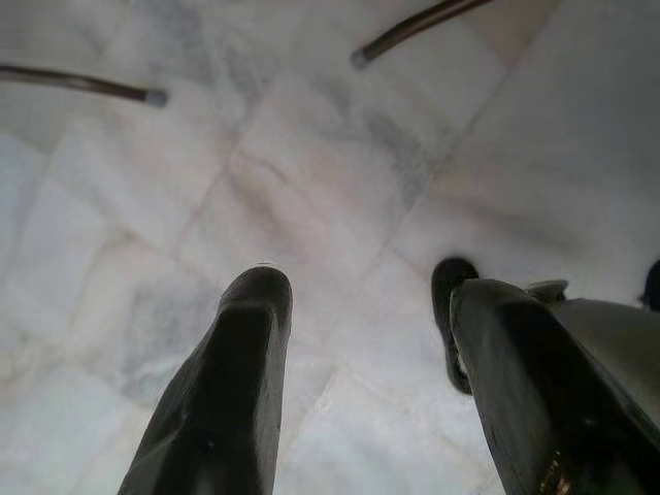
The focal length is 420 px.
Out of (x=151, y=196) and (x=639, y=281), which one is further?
(x=151, y=196)

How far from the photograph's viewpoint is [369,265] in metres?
0.640

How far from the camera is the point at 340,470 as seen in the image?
0.664 meters

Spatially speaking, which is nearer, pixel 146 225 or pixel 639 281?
pixel 639 281

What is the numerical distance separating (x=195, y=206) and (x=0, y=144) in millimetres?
416

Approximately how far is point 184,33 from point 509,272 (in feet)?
2.049

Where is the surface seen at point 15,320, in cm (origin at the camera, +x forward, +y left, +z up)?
(75.0, 57.0, -13.2)

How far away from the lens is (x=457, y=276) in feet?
1.989

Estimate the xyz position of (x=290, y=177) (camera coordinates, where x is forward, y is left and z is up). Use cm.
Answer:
(65.2, 6.7, 10.6)

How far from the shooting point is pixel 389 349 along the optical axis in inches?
25.24

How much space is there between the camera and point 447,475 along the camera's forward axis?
0.640 meters

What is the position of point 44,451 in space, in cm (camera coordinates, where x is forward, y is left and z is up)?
(76.2, 52.6, -37.3)

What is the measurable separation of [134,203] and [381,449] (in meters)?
0.560

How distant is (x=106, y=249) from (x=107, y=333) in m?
0.145

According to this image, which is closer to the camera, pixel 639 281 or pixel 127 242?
pixel 639 281

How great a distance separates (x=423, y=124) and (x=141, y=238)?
486mm

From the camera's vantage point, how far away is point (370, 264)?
0.640m

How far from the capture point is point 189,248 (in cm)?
68.3

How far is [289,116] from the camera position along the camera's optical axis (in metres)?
0.647

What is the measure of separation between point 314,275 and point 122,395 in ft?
1.312

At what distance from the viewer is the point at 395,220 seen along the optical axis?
2.070 ft
